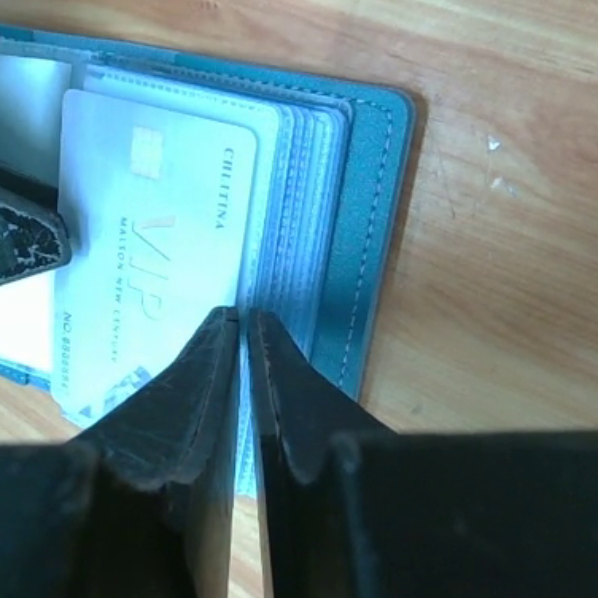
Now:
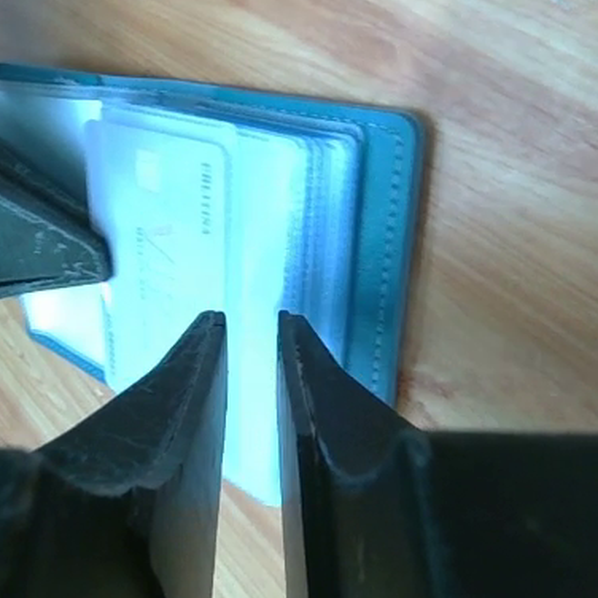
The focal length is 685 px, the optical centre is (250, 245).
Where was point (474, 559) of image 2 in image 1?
on the gripper
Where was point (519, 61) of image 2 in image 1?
out of view
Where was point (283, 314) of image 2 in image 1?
moved
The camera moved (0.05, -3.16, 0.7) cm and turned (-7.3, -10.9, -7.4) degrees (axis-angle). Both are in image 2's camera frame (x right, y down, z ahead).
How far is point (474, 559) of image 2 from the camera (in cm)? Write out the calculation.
In image 1: it moves with the camera, so can't triangulate
Depth ≈ 3.1 cm
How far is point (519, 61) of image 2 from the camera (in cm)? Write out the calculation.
In image 1: out of view, so can't triangulate
Depth ≈ 12.0 cm
